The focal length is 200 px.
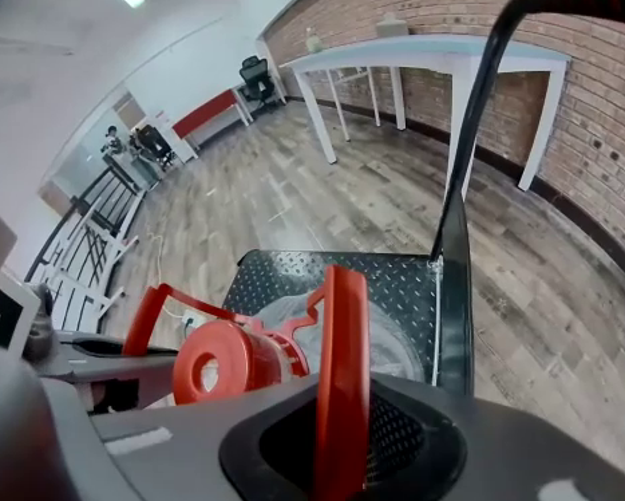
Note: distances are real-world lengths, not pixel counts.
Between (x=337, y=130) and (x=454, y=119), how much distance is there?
5.555 feet

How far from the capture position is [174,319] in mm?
1146

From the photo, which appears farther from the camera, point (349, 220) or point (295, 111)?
point (295, 111)

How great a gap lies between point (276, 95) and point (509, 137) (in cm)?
419.2

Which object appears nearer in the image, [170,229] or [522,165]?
[522,165]

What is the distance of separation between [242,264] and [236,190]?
1.138 meters

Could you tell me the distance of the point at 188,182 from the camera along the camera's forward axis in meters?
2.700

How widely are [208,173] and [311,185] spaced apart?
186.1 cm

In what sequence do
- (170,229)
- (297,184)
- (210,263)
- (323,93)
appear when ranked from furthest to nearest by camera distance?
(323,93)
(170,229)
(297,184)
(210,263)

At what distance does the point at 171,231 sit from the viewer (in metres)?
1.927

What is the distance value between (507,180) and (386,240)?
0.850 metres

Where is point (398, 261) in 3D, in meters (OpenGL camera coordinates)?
(0.282, -0.035, -0.624)

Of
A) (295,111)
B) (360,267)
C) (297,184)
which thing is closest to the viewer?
(360,267)

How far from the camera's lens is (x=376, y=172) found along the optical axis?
123.1cm

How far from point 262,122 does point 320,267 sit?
334.0 centimetres

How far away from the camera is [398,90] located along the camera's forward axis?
1.238 metres

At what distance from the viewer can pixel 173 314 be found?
118.1 centimetres

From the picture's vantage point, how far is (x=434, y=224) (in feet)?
2.774

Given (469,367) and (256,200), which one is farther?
(256,200)

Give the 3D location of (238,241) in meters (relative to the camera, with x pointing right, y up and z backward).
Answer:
(-0.481, 0.060, -1.316)

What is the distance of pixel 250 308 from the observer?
0.749 m

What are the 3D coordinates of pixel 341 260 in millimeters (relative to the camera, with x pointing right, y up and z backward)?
(105, -35, -716)

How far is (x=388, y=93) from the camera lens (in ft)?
4.571
